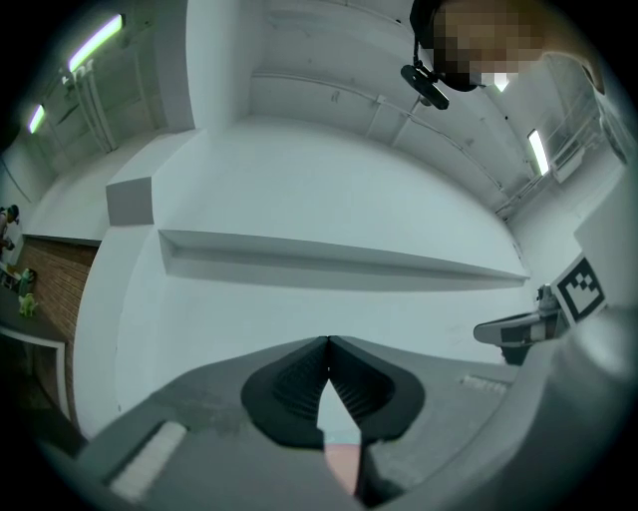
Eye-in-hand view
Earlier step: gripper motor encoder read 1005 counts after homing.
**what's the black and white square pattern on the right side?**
a fiducial marker tag

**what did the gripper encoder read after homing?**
It read 1005 counts after homing.

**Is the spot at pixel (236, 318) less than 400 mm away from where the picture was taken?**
No

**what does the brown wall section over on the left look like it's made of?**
It looks like it's made of brick.

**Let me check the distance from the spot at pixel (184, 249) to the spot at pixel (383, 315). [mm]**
1036 mm

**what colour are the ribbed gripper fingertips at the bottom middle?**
The gripper fingertips are black.

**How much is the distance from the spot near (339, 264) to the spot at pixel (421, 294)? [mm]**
547 mm

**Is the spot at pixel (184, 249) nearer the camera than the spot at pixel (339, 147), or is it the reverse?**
The spot at pixel (184, 249)

